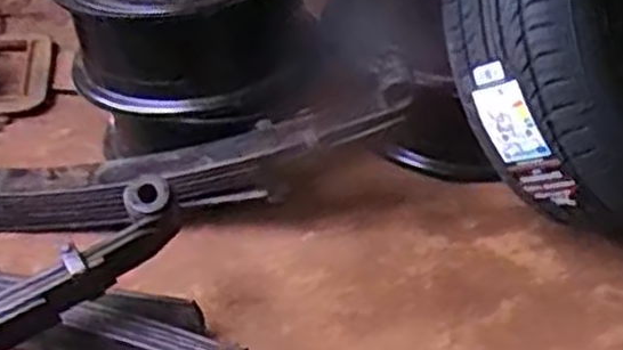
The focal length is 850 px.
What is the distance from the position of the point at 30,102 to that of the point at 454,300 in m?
0.865

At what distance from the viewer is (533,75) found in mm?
1064

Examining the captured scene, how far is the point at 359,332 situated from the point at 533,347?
0.244 m

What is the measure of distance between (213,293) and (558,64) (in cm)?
57.7

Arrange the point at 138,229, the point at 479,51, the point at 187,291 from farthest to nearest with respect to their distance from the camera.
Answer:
the point at 187,291 → the point at 479,51 → the point at 138,229

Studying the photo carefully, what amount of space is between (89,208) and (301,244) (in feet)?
1.080

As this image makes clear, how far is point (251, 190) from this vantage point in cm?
129.3

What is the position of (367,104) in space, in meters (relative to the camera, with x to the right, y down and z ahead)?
(0.082, -0.101, 1.231)

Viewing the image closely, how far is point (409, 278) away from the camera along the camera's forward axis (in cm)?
126.6

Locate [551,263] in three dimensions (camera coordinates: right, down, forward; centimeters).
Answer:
(37.4, 13.9, 130.4)

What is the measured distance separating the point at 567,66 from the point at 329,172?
0.459m

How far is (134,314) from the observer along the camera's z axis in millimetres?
1092

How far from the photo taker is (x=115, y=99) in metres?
1.323

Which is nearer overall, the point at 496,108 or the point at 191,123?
the point at 496,108

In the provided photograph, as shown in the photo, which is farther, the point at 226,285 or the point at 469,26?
the point at 226,285

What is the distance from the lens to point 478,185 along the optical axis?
1.447 m

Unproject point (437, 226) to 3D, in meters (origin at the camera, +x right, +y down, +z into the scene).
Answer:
(0.203, 0.083, 1.356)

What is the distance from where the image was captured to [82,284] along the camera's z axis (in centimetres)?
102.0

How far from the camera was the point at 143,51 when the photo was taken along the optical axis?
1.367 meters

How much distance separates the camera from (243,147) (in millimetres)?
1287

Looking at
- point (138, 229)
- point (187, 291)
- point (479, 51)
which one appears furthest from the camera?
point (187, 291)

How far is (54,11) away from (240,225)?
2.784ft

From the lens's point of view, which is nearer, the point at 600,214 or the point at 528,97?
the point at 528,97
